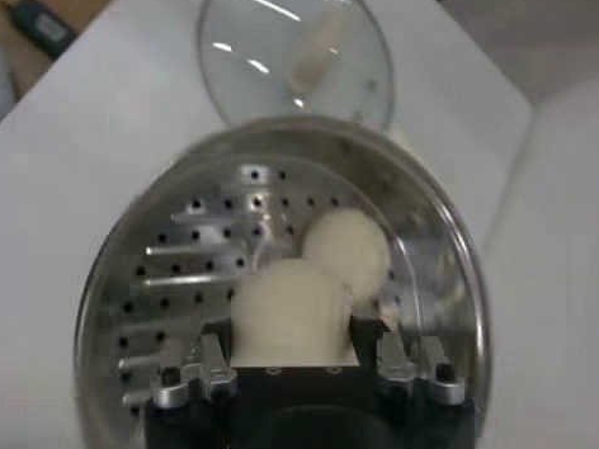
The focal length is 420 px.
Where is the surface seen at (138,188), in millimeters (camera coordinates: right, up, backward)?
(-171, 38, -436)

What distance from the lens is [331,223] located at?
337mm

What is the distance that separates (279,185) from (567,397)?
0.39 metres

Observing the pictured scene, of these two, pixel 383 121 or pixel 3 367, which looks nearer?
pixel 3 367

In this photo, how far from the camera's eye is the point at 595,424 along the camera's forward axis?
1.387ft

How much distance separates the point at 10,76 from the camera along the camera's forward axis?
0.88m

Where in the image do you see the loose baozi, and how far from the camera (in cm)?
[347,247], 32.1 cm

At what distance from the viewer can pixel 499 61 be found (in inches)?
37.76

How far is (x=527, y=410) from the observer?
1.564ft

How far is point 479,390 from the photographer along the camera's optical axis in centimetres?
31.6

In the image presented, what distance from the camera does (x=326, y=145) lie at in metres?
0.33

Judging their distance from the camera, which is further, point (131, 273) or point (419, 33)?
point (419, 33)

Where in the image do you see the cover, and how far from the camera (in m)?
(295, 55), 0.548 m

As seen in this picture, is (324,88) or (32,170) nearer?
(32,170)

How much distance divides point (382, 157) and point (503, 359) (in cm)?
36.1

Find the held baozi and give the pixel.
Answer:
(291, 315)

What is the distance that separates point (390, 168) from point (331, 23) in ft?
0.84

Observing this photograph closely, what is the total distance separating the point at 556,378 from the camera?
0.47 m

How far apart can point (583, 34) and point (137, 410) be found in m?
0.94

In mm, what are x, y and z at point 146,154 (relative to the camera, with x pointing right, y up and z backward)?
(-166, 76, -444)
